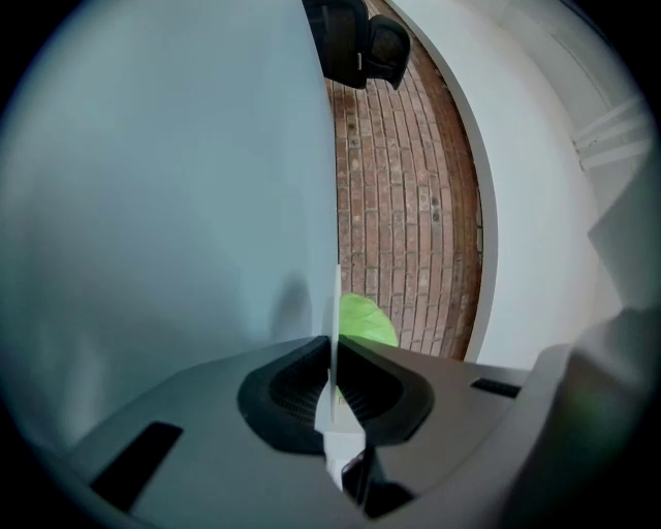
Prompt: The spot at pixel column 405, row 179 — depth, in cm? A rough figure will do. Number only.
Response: 58

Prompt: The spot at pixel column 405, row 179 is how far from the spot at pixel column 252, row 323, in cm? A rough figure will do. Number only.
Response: 72

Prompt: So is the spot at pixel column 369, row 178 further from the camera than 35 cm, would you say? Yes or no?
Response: Yes

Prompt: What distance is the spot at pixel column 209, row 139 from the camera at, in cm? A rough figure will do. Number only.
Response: 6

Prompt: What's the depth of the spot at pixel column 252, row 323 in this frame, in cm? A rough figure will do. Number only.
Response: 11

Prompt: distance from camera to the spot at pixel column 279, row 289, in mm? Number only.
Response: 162

